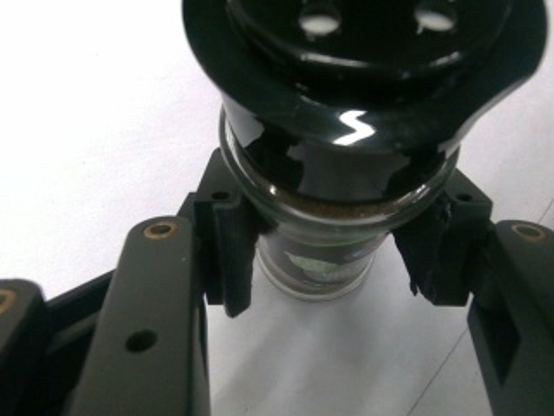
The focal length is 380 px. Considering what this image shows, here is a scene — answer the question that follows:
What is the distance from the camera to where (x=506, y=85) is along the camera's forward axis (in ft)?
0.112

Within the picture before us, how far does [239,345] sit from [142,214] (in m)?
0.061

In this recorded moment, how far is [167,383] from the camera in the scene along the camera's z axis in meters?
0.032

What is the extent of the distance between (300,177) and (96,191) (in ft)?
0.414

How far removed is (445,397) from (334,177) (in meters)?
0.107

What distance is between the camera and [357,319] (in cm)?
12.7

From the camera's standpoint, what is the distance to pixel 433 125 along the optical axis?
0.111 feet

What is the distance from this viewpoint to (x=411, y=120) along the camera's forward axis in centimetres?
3.4

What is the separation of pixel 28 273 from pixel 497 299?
14.9 cm

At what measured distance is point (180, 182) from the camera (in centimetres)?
15.0

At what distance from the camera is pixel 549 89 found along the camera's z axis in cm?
16.0

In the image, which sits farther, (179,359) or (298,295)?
(298,295)

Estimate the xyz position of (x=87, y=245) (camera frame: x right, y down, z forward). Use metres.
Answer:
(-0.069, 0.014, 0.142)

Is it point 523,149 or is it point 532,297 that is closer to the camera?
point 532,297

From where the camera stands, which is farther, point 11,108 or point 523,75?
point 11,108

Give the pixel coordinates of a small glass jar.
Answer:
(322,252)

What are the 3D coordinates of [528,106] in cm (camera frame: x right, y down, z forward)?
(11.0, -4.4, 15.6)

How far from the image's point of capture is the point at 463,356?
120mm
